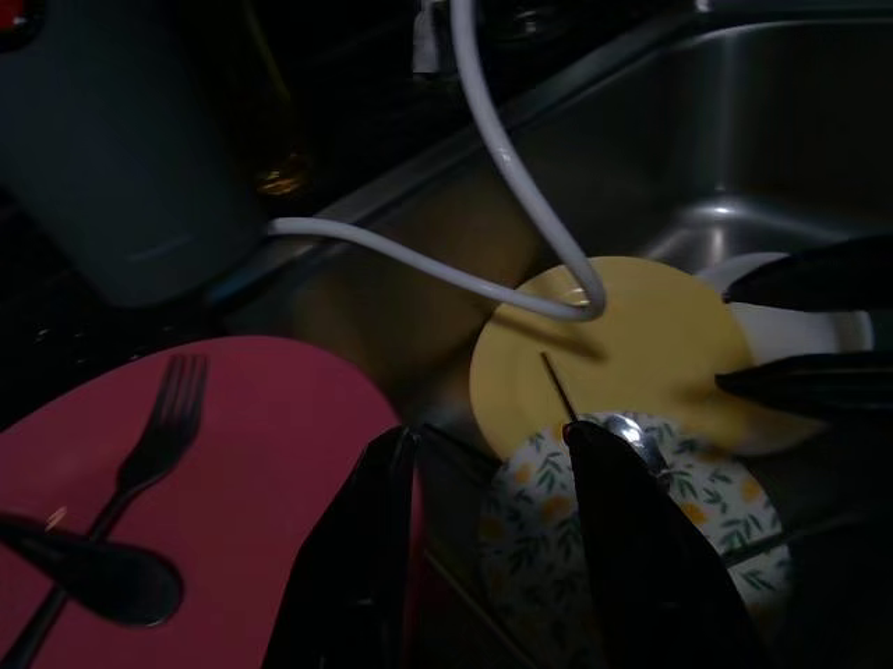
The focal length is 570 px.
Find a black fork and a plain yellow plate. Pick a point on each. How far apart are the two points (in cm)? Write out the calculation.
Black fork: pixel (175, 418), depth: about 21.6 cm
Plain yellow plate: pixel (649, 356), depth: about 42.8 cm
Difference in the image plane: about 25.6 cm
Depth difference = 42.8 - 21.6 = 21.2 cm
Distance = sqrt(difference in the image plane^2 + depth difference^2) = sqrt(25.6^2 + 21.2^2) = 33.2 cm
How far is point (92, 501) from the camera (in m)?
0.20
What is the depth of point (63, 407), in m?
0.23
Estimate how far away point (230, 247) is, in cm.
31.5
